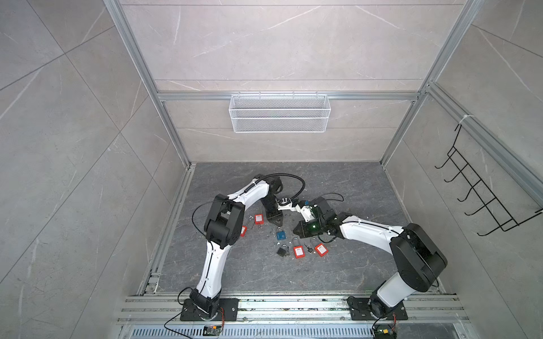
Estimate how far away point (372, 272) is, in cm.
84.5
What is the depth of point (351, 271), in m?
0.84
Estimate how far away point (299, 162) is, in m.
1.24
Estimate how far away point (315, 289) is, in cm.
80.0
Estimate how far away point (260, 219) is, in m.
0.97
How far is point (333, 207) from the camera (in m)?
1.04
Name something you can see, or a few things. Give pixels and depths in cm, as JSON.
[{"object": "small black padlock", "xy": [282, 251], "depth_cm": 89.2}, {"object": "blue padlock", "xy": [281, 235], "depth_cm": 93.0}]
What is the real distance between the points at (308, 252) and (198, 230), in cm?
50.6
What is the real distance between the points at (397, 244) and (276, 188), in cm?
44.9
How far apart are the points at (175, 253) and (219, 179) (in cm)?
43.2
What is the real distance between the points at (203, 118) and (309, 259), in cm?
84.2
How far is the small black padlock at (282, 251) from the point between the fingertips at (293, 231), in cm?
9.8
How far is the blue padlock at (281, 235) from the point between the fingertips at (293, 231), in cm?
7.1
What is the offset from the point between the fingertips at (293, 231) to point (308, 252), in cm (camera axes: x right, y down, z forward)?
6.6, 9.0, 0.3
